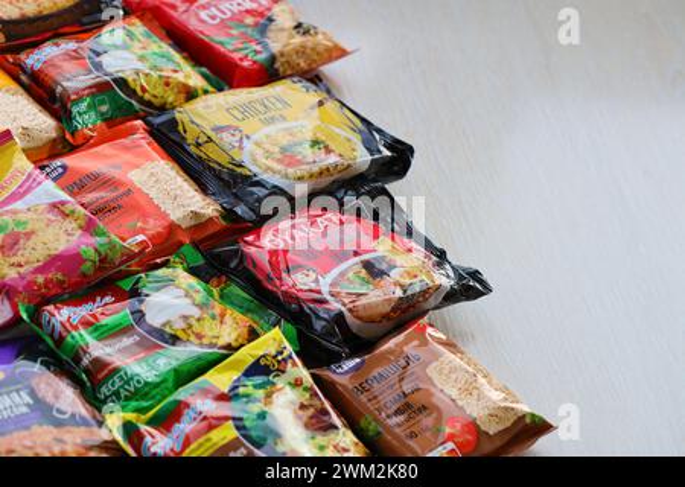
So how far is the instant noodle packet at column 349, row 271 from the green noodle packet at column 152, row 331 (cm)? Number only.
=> 12.2
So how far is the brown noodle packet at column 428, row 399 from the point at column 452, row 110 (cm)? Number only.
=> 33.8
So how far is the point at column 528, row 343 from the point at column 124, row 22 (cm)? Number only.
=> 36.7
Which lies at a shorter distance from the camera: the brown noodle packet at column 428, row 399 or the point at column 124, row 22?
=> brown noodle packet at column 428, row 399
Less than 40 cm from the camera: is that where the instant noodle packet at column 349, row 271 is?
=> no
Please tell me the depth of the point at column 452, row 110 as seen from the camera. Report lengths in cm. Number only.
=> 116.1
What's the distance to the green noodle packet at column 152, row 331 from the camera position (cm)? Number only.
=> 88.6
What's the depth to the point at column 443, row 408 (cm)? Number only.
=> 87.0
